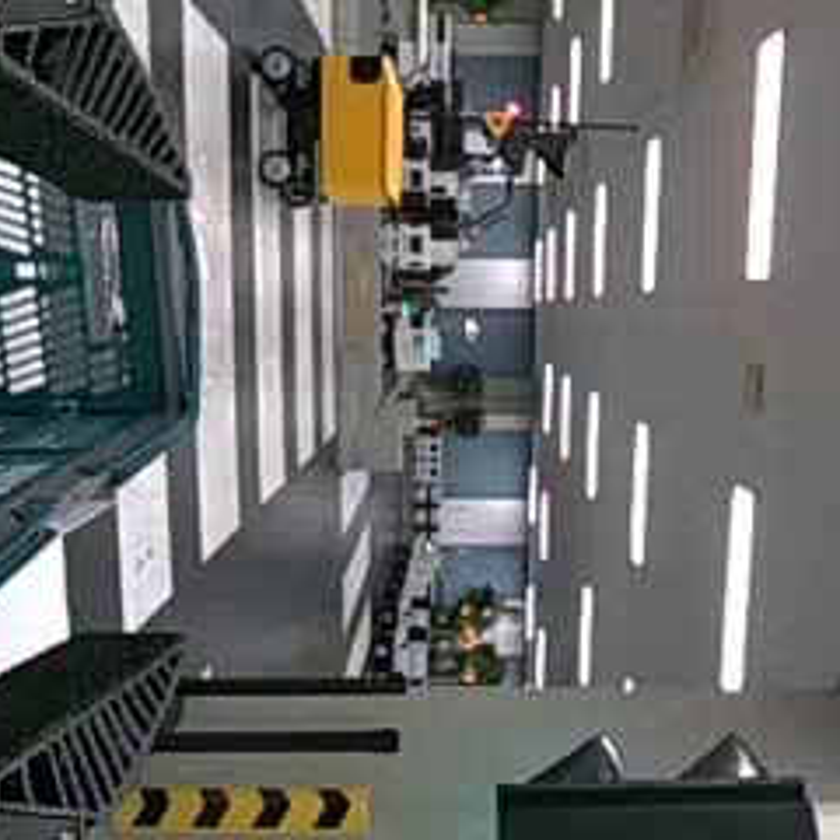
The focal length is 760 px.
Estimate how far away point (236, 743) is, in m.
2.33
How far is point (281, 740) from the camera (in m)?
2.35
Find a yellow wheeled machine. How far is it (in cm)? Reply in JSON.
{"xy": [341, 96], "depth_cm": 388.9}
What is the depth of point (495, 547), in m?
13.21
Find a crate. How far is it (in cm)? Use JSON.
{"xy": [22, 306], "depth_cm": 46.3}
